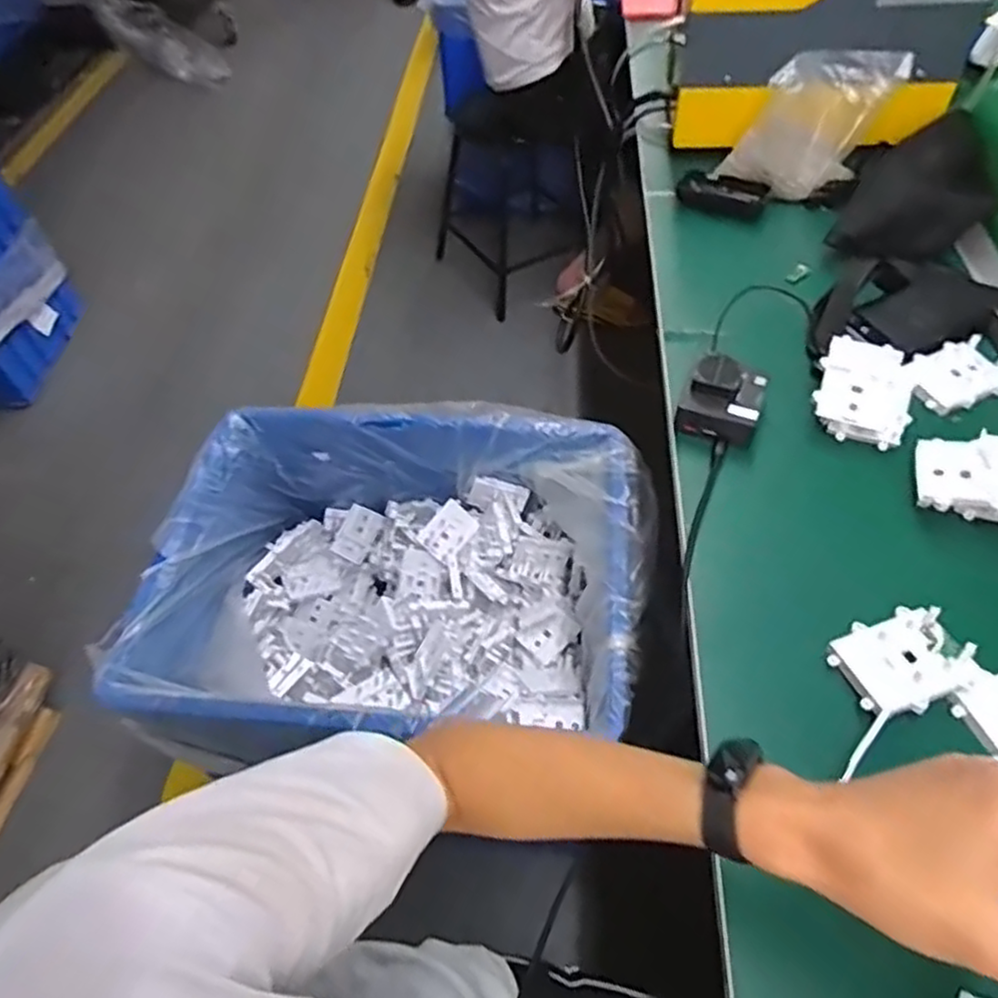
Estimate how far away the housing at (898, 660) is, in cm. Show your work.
Edge pixels: (845, 678), (940, 610)
True size ≈ 8.4 cm
Size in pixels = √((940 - 845)² + (678 - 610)²) = 117 px
Focal length ≈ 690 px
Depth = focal length · true size / size in pixels = 690 · 8.4 / 117 = 49.5 cm
